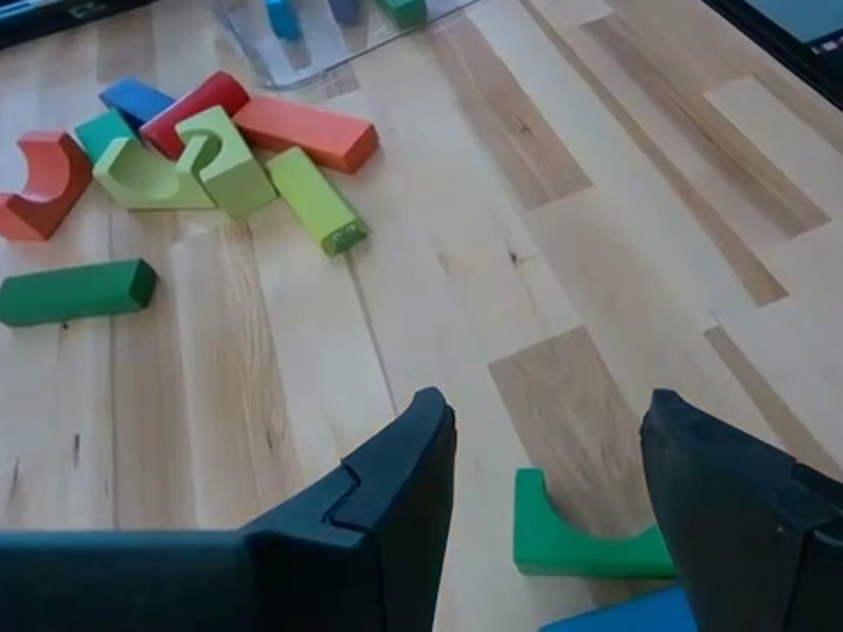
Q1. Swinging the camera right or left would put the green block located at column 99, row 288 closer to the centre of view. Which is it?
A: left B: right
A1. A

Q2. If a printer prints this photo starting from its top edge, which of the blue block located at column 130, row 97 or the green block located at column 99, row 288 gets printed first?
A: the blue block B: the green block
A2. A

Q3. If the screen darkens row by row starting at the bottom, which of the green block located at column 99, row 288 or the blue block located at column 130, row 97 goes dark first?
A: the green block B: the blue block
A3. A

